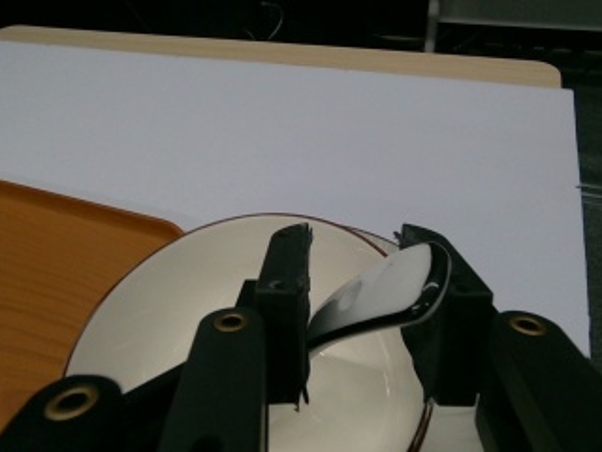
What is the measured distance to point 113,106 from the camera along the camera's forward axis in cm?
40.3

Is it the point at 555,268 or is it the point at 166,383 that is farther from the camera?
the point at 555,268

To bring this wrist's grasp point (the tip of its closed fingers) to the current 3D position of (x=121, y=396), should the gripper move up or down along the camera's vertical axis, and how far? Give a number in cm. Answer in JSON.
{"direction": "down", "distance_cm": 1.7}

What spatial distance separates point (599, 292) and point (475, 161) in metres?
0.96

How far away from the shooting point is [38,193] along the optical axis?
0.30 metres

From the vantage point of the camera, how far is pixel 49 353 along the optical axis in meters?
0.22

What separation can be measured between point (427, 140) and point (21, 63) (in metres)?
0.50

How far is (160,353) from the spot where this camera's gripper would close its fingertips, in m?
0.08

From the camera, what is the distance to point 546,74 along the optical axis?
15.83 inches

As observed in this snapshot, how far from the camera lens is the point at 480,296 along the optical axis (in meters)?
0.07

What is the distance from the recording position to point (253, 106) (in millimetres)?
374

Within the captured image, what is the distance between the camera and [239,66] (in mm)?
433

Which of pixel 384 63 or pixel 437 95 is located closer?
pixel 437 95

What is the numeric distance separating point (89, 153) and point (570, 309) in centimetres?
36.4

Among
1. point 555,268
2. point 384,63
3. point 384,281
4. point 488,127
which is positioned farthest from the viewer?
point 384,63

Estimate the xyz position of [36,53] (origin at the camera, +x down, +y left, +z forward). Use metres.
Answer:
(-0.219, 0.335, 0.525)

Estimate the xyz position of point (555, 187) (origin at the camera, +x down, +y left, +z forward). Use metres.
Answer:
(-0.025, -0.168, 0.262)

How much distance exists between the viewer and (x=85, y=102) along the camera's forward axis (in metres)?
0.42

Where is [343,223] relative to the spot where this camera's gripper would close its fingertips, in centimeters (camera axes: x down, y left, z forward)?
(-0.8, -1.5, 14.8)

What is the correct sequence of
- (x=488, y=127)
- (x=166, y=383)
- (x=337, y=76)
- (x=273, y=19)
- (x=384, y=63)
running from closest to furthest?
(x=166, y=383), (x=488, y=127), (x=337, y=76), (x=384, y=63), (x=273, y=19)

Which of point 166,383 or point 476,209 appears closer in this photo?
point 166,383

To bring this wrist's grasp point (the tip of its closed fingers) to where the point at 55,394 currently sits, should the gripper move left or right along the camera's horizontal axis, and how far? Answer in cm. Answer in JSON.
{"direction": "left", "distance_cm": 4.5}

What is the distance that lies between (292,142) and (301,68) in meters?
0.13

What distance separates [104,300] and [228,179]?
0.555 feet

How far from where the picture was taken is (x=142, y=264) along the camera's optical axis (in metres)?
0.16

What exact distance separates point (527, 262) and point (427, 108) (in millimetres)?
167

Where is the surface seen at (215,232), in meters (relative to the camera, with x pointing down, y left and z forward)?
(0.003, 0.034, 0.166)
